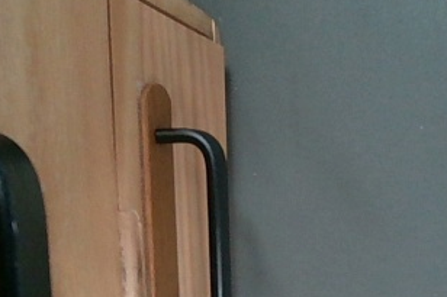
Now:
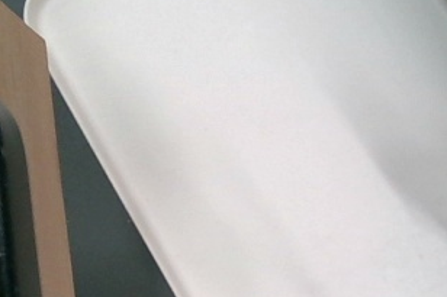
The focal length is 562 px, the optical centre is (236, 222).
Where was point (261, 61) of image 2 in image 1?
out of view
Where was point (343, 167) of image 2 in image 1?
out of view
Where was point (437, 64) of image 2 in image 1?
out of view
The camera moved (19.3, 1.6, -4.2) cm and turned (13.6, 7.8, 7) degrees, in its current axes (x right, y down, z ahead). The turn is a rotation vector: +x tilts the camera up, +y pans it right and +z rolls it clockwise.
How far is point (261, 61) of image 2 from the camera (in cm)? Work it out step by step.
Match in image 1: out of view, so can't triangulate
Depth ≈ 40.2 cm
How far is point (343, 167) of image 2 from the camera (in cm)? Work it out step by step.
Match in image 1: out of view, so can't triangulate
Depth ≈ 38.8 cm
